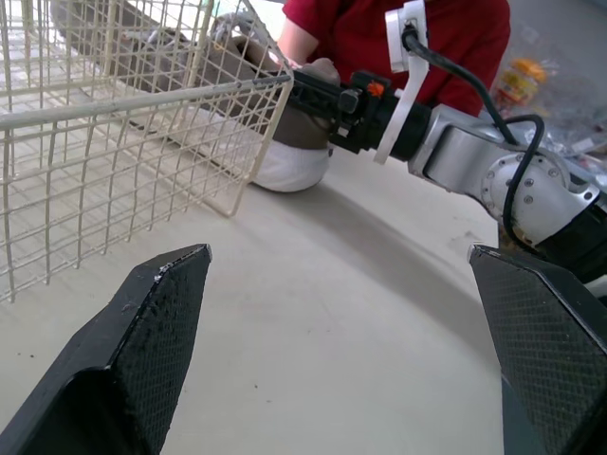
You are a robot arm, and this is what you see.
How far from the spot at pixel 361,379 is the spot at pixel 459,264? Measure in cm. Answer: 19.2 centimeters
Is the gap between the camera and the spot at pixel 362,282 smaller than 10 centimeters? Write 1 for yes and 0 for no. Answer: 0
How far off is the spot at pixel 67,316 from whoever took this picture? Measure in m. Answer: 0.169 meters
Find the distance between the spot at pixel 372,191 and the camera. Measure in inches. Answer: 15.6 inches
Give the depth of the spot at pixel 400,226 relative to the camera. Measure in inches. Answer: 14.3 inches
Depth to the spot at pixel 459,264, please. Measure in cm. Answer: 35.2 centimeters
